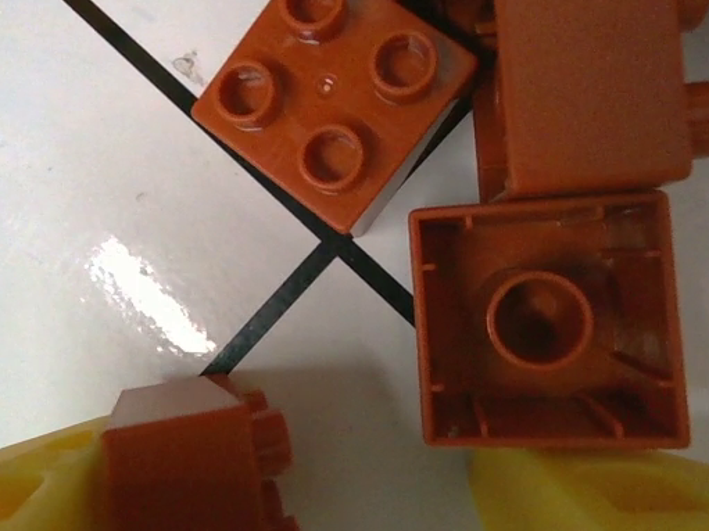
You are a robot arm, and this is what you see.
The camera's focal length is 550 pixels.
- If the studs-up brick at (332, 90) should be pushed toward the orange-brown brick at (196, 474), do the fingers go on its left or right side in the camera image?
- Right.
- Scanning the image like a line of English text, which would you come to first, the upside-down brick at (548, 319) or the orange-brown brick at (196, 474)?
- The orange-brown brick.
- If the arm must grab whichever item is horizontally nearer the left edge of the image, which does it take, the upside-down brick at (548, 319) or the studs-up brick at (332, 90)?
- The studs-up brick.
